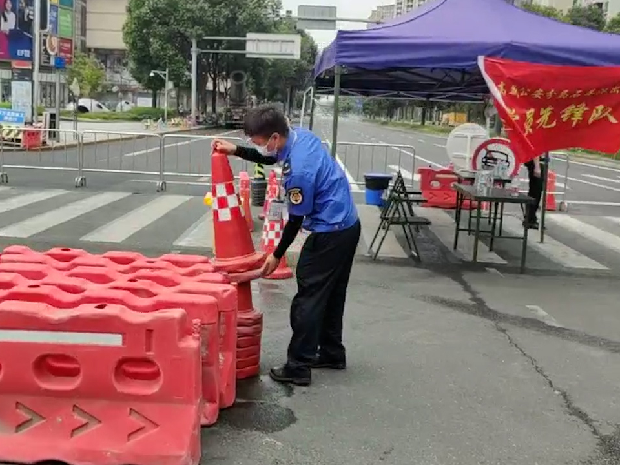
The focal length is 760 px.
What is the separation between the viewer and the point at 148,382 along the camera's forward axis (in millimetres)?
3828

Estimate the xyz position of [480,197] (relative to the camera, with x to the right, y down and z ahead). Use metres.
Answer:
(1.98, -0.40, 8.93)

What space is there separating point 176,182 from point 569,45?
10.9 meters

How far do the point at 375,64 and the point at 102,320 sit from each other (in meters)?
5.44

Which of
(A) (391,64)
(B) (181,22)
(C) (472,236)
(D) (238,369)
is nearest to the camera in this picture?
(D) (238,369)

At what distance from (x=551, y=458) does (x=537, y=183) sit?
8.02 metres

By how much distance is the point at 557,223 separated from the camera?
13385 millimetres

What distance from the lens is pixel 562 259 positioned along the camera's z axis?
10.2m

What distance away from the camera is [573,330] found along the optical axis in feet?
22.3

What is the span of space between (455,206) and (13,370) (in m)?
10.4

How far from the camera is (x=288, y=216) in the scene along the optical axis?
487 cm

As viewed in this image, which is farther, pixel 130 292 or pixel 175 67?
pixel 175 67

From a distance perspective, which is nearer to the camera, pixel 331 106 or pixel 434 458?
pixel 434 458

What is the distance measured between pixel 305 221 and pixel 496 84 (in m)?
3.90

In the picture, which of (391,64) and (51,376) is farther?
(391,64)

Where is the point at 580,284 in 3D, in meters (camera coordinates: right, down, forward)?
(3.07, 0.59, 8.79)

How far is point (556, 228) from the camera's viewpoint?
12.8 m

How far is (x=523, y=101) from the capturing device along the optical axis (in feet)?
26.4

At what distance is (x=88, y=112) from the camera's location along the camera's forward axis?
204ft

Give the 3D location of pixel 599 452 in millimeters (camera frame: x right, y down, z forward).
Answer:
(1593, 1211, 4266)

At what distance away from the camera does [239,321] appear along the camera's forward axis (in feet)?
16.2

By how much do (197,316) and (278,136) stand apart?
1329 mm

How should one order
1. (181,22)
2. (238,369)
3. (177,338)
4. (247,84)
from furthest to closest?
1. (247,84)
2. (181,22)
3. (238,369)
4. (177,338)
